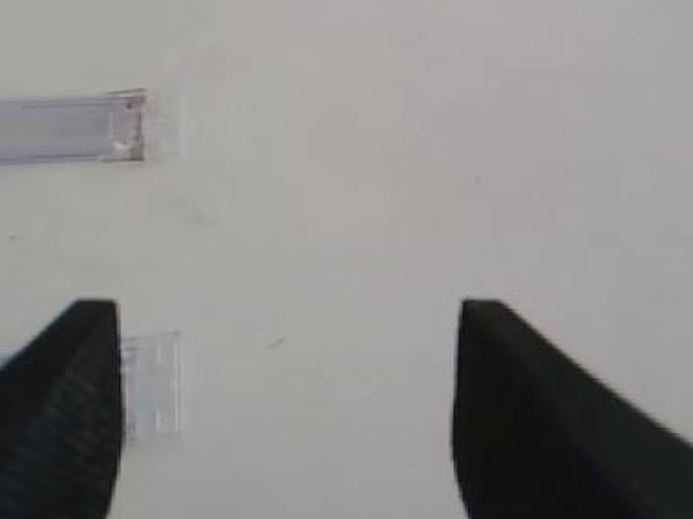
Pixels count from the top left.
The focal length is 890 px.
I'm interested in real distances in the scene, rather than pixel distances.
| est. distance the point at x=414, y=88 to the point at x=117, y=145 | 0.13 m |
| the point at x=198, y=346 camera range | 0.31 m |
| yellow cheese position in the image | no yellow cheese in this image |
